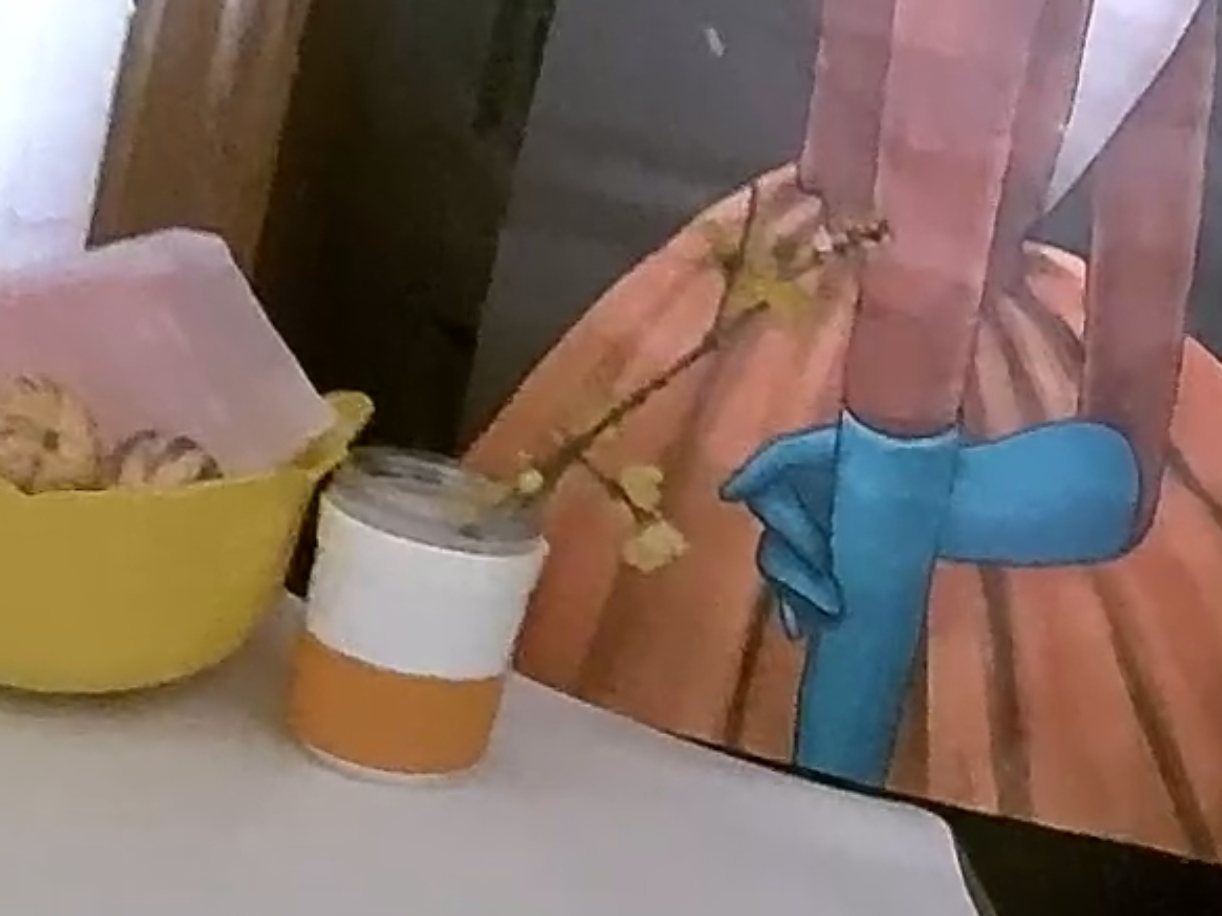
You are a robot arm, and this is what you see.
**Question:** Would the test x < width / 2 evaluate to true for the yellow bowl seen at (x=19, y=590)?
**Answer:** yes

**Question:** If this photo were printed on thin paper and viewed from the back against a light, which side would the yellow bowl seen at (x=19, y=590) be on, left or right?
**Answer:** right

